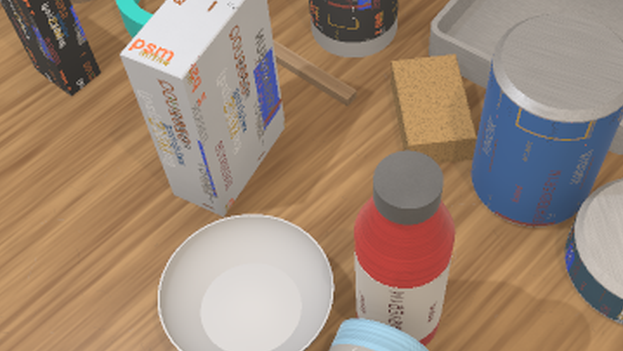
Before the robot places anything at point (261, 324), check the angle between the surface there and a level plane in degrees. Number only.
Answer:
0
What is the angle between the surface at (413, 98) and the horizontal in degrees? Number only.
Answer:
0
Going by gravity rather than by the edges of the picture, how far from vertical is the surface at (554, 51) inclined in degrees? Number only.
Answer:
90
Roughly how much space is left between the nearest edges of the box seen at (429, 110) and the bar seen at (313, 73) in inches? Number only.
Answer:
1.0
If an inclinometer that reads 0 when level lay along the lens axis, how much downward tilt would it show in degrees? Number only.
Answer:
55
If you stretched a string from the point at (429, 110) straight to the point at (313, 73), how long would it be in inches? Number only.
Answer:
3.6
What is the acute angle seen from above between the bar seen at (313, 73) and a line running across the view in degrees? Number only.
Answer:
41
